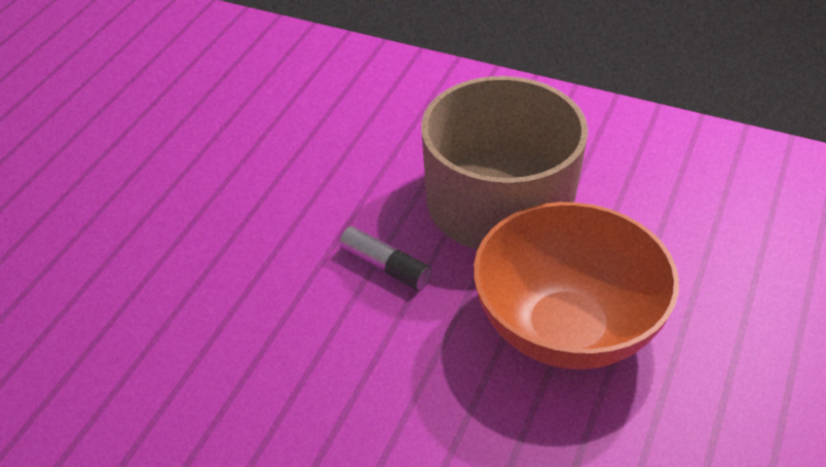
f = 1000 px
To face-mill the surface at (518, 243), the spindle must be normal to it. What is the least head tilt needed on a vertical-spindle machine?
About 65°
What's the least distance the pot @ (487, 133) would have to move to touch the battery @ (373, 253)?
About 0.038 meters
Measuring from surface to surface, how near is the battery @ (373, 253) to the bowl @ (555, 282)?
About 0.042 meters
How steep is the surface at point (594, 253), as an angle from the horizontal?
About 53°
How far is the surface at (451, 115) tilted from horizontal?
About 88°
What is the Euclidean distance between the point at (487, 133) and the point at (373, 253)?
About 0.142 meters
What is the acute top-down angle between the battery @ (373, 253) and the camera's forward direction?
About 53°
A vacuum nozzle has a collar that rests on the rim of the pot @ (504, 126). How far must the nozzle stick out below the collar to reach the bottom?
About 0.065 meters
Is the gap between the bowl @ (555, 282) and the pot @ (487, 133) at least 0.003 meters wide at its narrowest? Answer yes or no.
Yes
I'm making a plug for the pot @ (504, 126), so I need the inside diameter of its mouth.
About 0.104 meters
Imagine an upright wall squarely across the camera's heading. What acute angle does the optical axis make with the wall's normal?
About 46°
